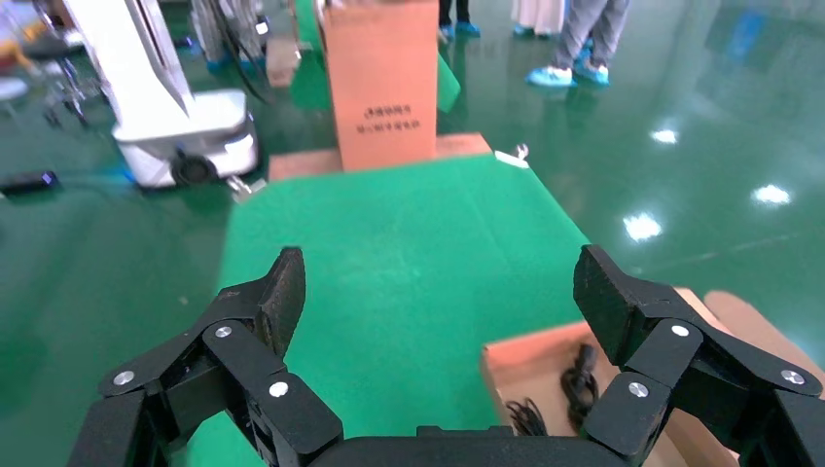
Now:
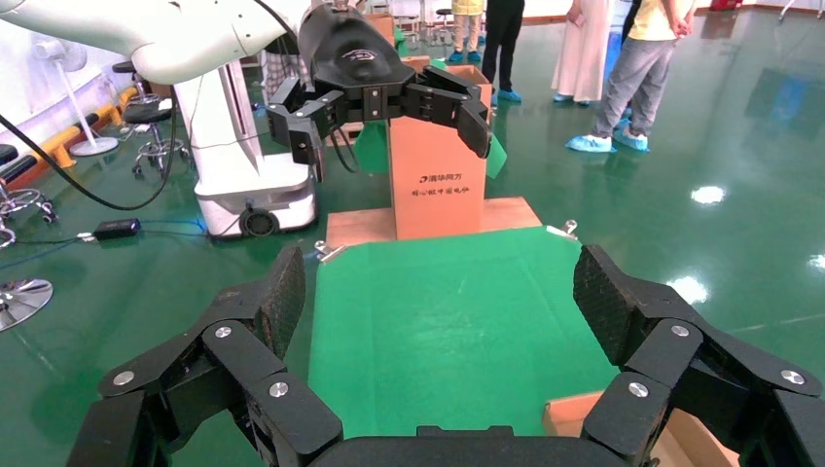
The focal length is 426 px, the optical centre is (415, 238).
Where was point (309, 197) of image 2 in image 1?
[249, 139]
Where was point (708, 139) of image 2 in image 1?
[668, 71]
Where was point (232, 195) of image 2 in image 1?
[158, 139]
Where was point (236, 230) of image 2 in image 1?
[169, 179]
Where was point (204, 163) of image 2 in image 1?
[122, 105]
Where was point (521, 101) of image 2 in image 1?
[480, 34]
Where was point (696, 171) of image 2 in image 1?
[655, 104]
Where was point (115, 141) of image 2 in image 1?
[23, 85]
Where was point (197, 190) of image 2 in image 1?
[117, 135]
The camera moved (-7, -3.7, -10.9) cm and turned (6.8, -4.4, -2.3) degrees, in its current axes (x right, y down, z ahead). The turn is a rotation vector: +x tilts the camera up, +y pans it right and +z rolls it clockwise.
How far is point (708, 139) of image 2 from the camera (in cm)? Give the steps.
Same point in image 1: (668, 71)
Lens distortion: small
Without the rotation = (668, 71) rotated by (-6.8, 4.4, 2.3) degrees = (709, 131)
Disparity in y = 131 - 139 = -8 px, too small to triangulate
Depth ~ 316.9 cm
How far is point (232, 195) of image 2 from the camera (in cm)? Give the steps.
Same point in image 1: (158, 139)
Lens distortion: small
Without the rotation = (158, 139) rotated by (-6.8, 4.4, 2.3) degrees = (208, 185)
Disparity in x = 208 - 232 = -24 px
Pixels from centre = 208 - 415 = -207 px
Depth = (focal length * move right - pixels from centre * move ahead) / disparity = (426 * (-7) - (-207) * (-10.9)) / (-24) = (-2982 - 2256.3) / (-24) = -5238.3 / (-24) = 218.3 cm
